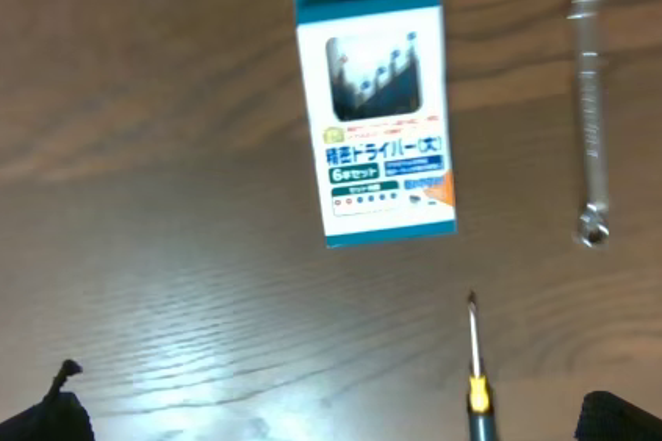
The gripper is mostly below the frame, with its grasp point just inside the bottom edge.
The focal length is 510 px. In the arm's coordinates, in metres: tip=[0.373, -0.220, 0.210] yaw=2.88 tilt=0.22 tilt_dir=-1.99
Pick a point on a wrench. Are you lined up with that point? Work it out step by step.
Wrench: at (589, 5)
Going straight down, the gripper lands at: (318, 228)
Error right in the image: about 0.152 m
Error up in the image: about 0.128 m
Image right, in the arm's axes = (cos(yaw), sin(yaw)) = (cos(2.88), sin(2.88)) = (-0.966, 0.259)
Image up, in the arm's axes = (-sin(yaw), cos(yaw)) = (-0.259, -0.966)
Move = error right * image right + error up * image up = 0.152 * (-0.966, 0.259) + 0.128 * (-0.259, -0.966) = (-0.180, -0.084) m
New position = tip + move = (0.373, -0.220) + (-0.180, -0.084) = (0.193, -0.304) m
Length of the move = sqrt((-0.180)^2 + (-0.084)^2) = 0.199 m
Lined up (within 0.02 m)? 0.199 >= 0.02, so no
